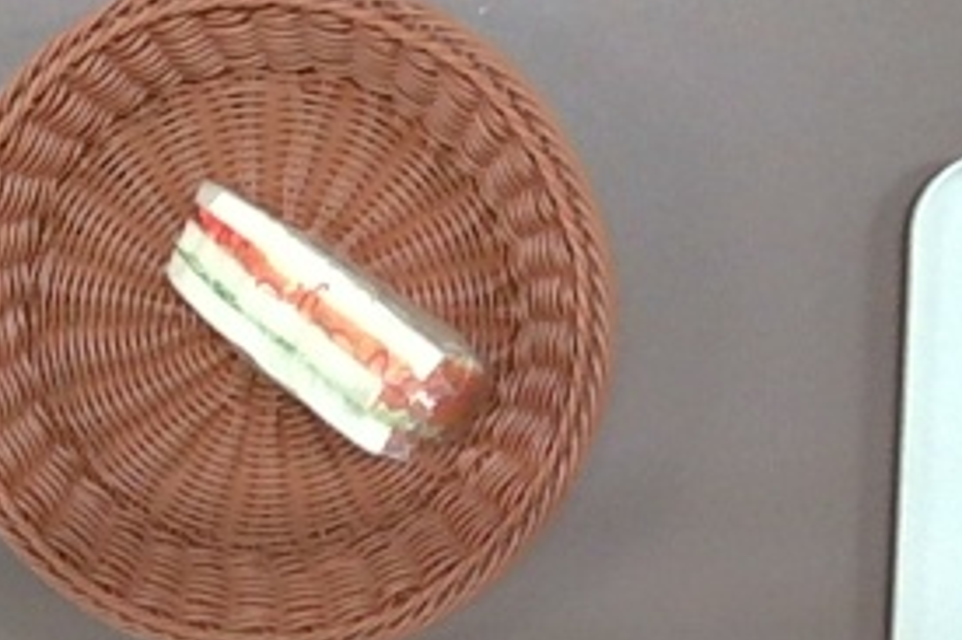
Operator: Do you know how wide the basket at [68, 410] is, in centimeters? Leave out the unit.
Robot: 29.2
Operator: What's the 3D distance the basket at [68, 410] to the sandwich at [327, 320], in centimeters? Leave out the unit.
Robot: 15.8
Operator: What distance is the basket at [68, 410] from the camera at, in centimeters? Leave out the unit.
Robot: 62.6
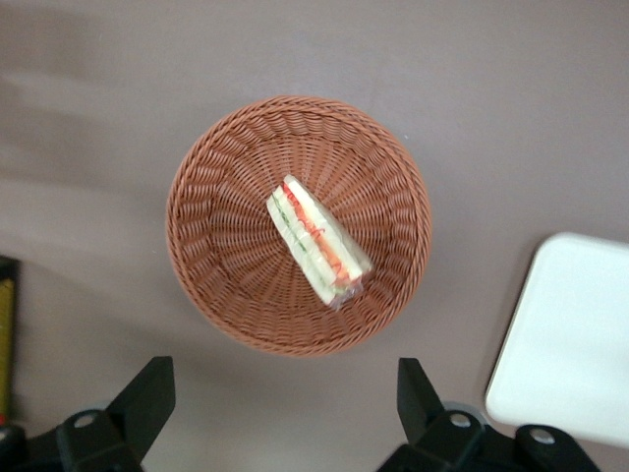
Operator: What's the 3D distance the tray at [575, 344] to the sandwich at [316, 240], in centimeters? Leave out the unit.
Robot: 38.7
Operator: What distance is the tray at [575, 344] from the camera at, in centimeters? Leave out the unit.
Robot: 49.9
